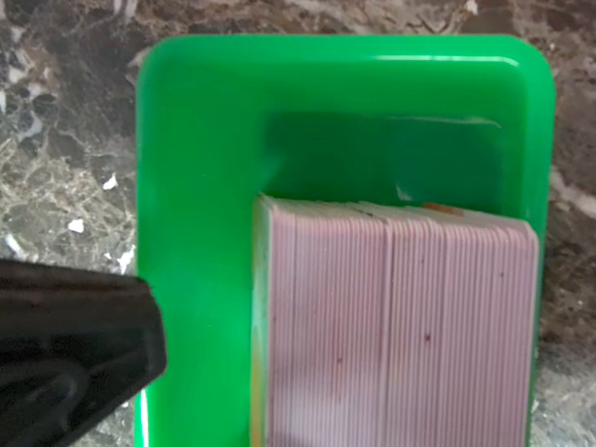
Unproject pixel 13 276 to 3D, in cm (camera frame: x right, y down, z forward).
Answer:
(-4.0, 0.7, 8.4)

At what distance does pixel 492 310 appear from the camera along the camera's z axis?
0.088 m

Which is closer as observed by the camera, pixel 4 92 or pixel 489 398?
pixel 489 398

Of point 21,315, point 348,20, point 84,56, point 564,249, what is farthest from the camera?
point 84,56

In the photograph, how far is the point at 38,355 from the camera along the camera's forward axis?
0.277 feet

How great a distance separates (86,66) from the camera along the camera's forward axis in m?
0.188

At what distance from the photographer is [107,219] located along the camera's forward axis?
18.9 cm

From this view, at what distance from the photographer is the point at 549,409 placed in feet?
0.414

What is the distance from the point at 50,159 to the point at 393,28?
5.15 inches

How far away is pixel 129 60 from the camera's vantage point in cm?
18.0

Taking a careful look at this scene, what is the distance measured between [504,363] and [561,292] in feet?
0.159

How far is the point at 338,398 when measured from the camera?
10.4cm

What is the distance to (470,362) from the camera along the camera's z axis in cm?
9.1

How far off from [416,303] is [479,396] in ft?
0.070

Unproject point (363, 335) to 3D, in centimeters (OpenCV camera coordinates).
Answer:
(1.4, 2.2, 10.0)

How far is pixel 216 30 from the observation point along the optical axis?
0.164 meters

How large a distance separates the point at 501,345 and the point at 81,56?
168 millimetres

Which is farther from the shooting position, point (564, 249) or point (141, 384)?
point (564, 249)

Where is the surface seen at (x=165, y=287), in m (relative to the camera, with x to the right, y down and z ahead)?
(-0.030, 0.014, 0.128)

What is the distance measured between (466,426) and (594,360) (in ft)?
0.180

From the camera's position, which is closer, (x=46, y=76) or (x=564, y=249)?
(x=564, y=249)

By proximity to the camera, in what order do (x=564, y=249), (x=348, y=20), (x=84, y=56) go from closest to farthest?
1. (x=564, y=249)
2. (x=348, y=20)
3. (x=84, y=56)
